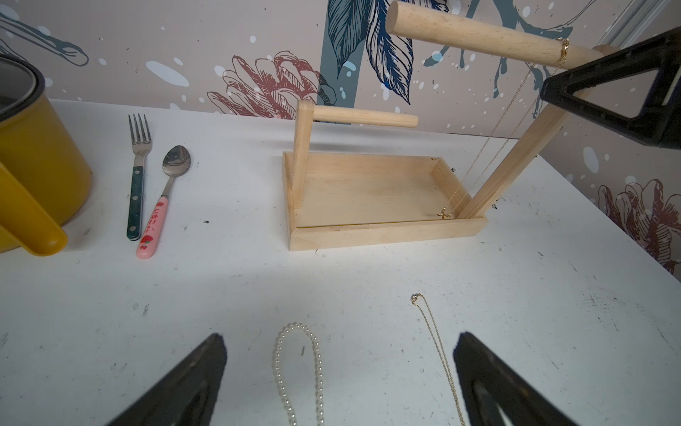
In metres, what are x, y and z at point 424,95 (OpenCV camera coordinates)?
(0.205, -0.254, 0.576)

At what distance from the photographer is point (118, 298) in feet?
0.77

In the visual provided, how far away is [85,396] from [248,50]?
484 mm

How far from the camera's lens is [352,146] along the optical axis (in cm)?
49.2

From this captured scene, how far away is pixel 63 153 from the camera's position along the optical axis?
25.5cm

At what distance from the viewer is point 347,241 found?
0.32 m

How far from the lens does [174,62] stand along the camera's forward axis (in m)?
0.43

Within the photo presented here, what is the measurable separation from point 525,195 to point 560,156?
0.957 feet

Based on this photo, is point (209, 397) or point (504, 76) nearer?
point (209, 397)

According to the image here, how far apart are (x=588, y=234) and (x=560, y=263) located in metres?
0.14

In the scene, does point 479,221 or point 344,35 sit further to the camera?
point 344,35

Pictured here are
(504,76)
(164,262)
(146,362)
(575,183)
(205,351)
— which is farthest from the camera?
(575,183)

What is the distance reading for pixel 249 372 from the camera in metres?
0.22

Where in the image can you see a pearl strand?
[316, 354]

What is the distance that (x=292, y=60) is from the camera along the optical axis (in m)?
0.47

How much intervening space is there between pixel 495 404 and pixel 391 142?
19.83 inches

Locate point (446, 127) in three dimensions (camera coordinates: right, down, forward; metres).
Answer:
(0.293, -0.206, 0.649)

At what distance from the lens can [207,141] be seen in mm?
412
